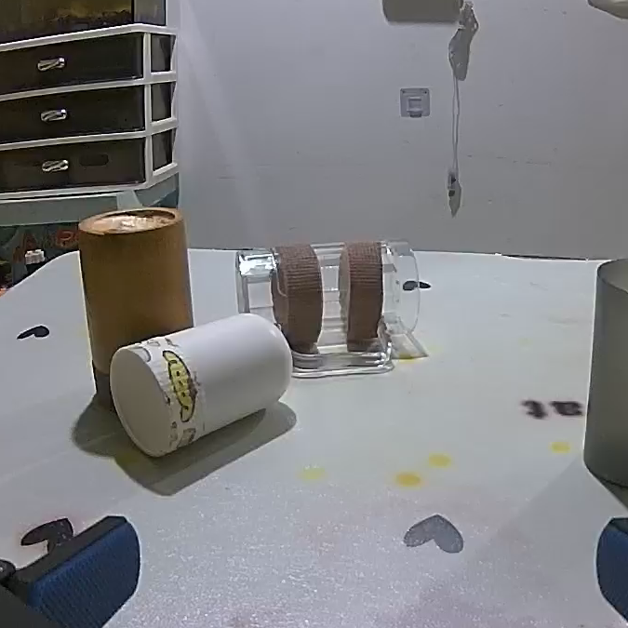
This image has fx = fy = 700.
### Is the white cup at <203, 381> more than 2.8 centimetres in width?
A: Yes
B: No
A: Yes

### real length of the white cup at <203, 381>?
A: 10.9 centimetres
B: 17.4 centimetres
A: 10.9 centimetres

### Which is the far one, the white table at <370, 577> or the brown bamboo cup at <135, 302>?
A: the white table
B: the brown bamboo cup
B: the brown bamboo cup

